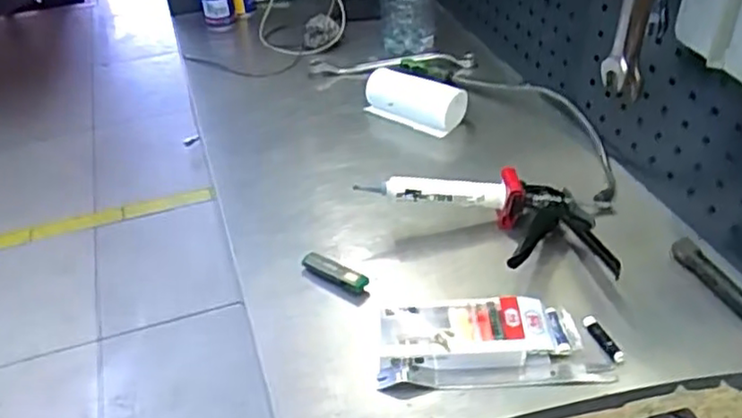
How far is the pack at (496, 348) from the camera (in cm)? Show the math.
Endpoints: (377, 376), (614, 365)
Physical span ≈ 24.2 cm
Span in pixels = sqrt((614 - 377)^2 + (376 - 365)^2) = 237 px
Focal length ≈ 680 px
Depth = focal length * physical span / span in pixels = 680 * 24.2 / 237 = 69.4 cm
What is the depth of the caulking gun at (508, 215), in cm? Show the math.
Endpoints: (369, 186), (618, 278)
Physical span ≈ 31.3 cm
Span in pixels = sqrt((618 - 369)^2 + (278 - 186)^2) = 265 px
Depth = focal length * physical span / span in pixels = 680 * 31.3 / 265 = 80.3 cm
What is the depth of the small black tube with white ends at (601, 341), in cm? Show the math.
Endpoints: (584, 317), (622, 362)
Physical span ≈ 6.0 cm
Span in pixels = sqrt((622 - 584)^2 + (362 - 317)^2) = 59 px
Depth = focal length * physical span / span in pixels = 680 * 6.0 / 59 = 69.2 cm
